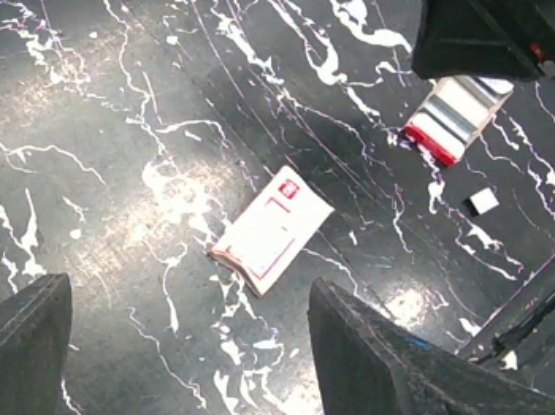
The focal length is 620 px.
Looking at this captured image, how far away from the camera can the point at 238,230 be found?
356 mm

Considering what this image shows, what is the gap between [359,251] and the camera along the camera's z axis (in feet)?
1.250

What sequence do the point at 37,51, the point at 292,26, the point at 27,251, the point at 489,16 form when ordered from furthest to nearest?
the point at 292,26
the point at 37,51
the point at 27,251
the point at 489,16

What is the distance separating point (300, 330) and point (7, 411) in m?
0.275

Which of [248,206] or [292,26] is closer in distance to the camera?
[248,206]

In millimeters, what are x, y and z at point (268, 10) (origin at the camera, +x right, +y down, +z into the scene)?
(-6, -128, 407)

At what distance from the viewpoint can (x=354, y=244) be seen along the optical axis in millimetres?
381

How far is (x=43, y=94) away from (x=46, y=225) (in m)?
0.081

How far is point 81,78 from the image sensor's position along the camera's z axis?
0.368 m

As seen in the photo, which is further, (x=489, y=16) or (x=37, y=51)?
(x=37, y=51)

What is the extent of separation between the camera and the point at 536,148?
425 mm

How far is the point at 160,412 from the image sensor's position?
0.333 m

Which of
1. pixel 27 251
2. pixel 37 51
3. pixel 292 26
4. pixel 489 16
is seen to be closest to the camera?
pixel 489 16

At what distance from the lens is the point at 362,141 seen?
0.399m

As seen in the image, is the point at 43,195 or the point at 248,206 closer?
the point at 43,195

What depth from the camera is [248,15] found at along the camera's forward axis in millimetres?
403

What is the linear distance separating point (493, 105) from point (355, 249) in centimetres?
13.4

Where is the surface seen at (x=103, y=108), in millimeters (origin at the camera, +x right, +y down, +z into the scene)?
(-105, -60, 367)

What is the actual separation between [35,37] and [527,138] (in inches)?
12.58

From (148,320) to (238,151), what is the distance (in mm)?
115

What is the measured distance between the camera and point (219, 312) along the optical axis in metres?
0.353

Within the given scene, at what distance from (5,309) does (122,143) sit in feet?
0.862

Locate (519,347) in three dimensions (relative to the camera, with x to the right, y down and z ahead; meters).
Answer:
(0.144, 0.085, 0.393)
